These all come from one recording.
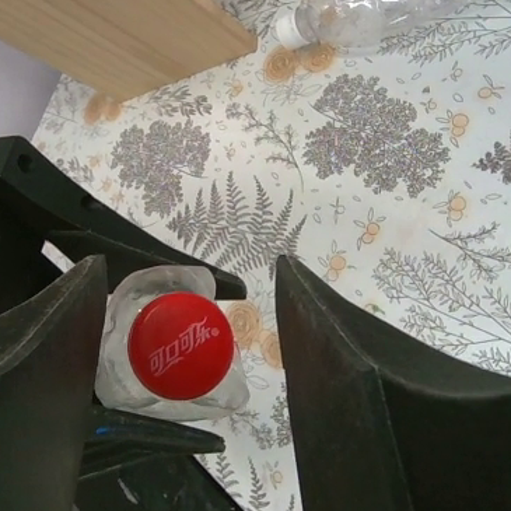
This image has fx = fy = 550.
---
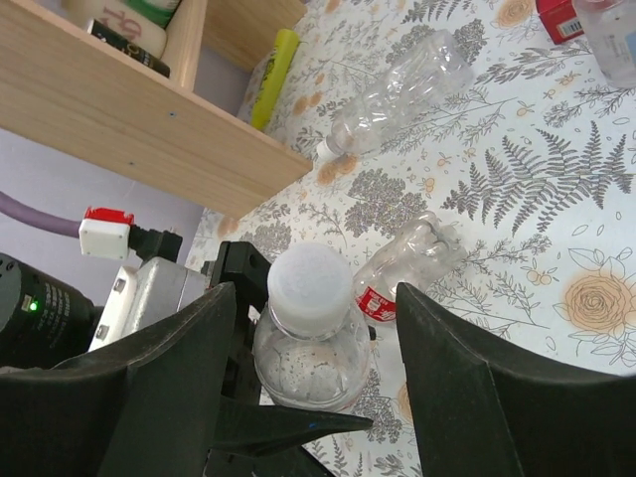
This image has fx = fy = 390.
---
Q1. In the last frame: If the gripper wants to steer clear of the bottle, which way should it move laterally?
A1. left

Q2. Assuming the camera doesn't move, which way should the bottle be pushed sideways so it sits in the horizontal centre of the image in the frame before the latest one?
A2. right

